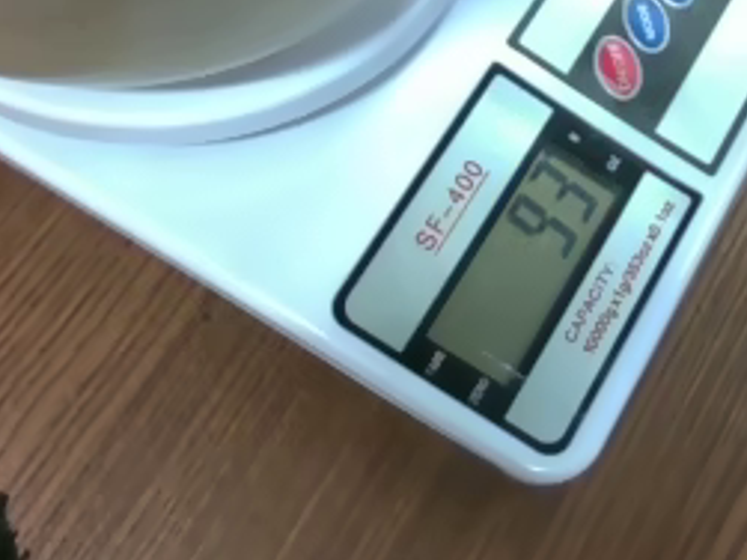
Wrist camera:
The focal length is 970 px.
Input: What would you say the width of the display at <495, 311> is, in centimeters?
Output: 2.0 centimeters
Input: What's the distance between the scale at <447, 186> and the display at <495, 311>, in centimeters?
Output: 2.9 centimeters
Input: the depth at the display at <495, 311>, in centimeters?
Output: 20.3 centimeters
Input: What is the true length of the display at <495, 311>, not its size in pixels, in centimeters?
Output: 5.0 centimeters
